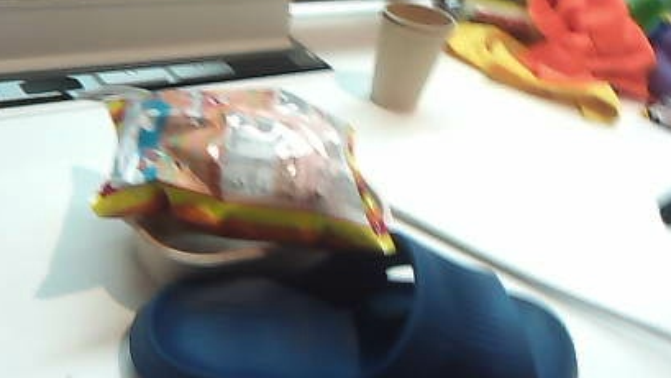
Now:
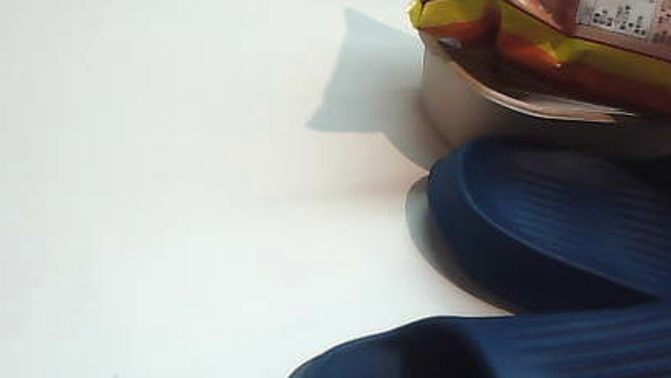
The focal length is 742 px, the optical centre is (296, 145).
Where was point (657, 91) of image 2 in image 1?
[286, 229]
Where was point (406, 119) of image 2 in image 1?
[122, 266]
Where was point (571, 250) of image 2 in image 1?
[234, 367]
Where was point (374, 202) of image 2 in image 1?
[93, 354]
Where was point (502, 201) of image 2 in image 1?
[183, 339]
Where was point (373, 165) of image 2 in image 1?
[92, 319]
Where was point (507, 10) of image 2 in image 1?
[169, 190]
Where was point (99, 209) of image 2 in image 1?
out of view
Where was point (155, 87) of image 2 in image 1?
out of view
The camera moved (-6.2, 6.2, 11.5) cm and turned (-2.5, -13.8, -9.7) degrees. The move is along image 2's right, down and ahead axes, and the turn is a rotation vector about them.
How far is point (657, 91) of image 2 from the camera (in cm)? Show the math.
In image 1: (286, 229)
Lens distortion: small
Without the rotation = (286, 229) rotated by (2.5, 13.8, 9.7) degrees = (455, 210)
Shift in x = 455 - 657 = -202 px
Pixels from centre = 455 - 296 = 159 px
Depth = (focal length × move right - pixels from centre × move ahead) / shift = (742 × (-6.2) - 159 × 11.5) / (-202) = (-4600.4 - 1828.5) / (-202) = -6428.9 / (-202) = 31.8 cm
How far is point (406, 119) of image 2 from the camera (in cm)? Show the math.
In image 1: (122, 266)
Lens distortion: small
Without the rotation = (122, 266) rotated by (2.5, 13.8, 9.7) degrees = (289, 215)
Shift in x = 289 - 406 = -117 px
Pixels from centre = 289 - 296 = -7 px
Depth = (focal length × move right - pixels from centre × move ahead) / shift = (742 × (-6.2) - (-7) × 11.5) / (-117) = (-4600.4 - (-80.5)) / (-117) = -4519.9 / (-117) = 38.6 cm
